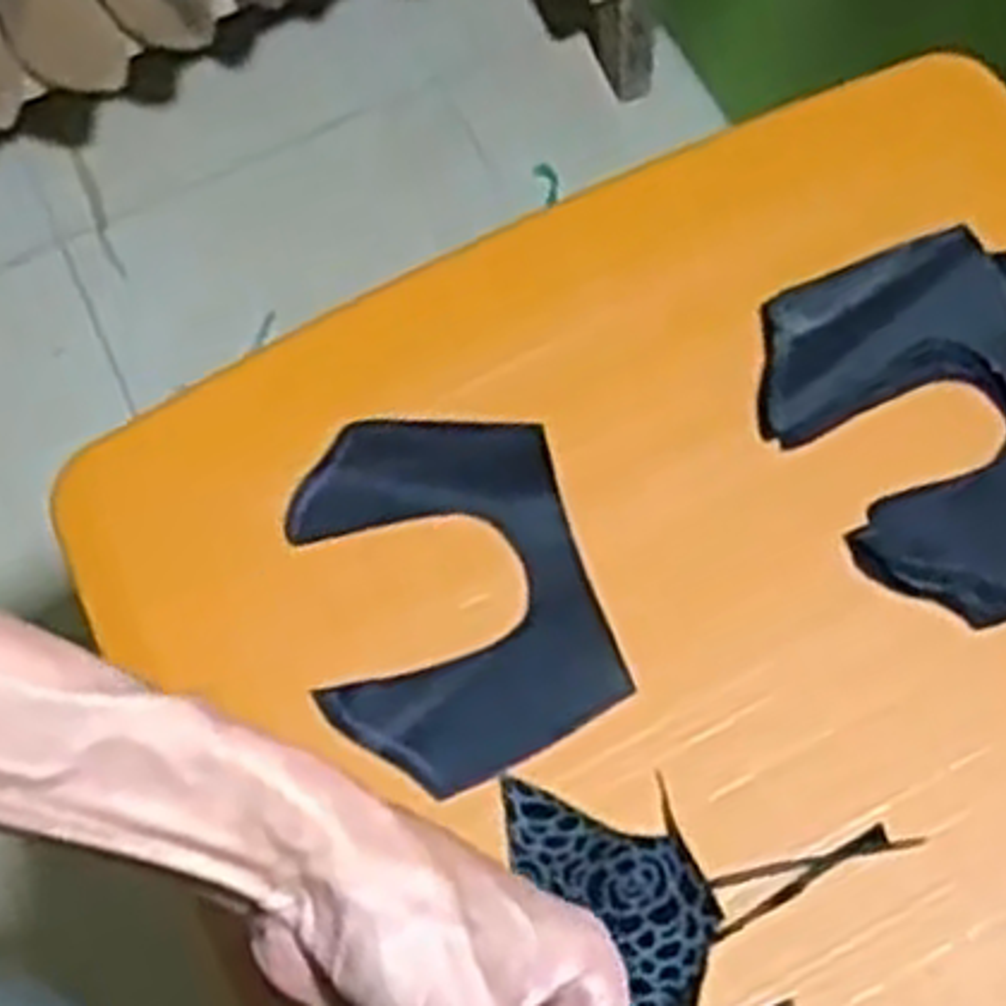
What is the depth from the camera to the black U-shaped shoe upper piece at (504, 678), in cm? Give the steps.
Opposite edges: (366, 420), (495, 777)
True span parallel to the image plane ≈ 15.2 cm
Apparent span = √((495 - 366)² + (777 - 420)²) = 380 px
Focal length ≈ 1670 px
Depth = focal length · true span / apparent span = 1670 · 15.2 / 380 = 66.8 cm
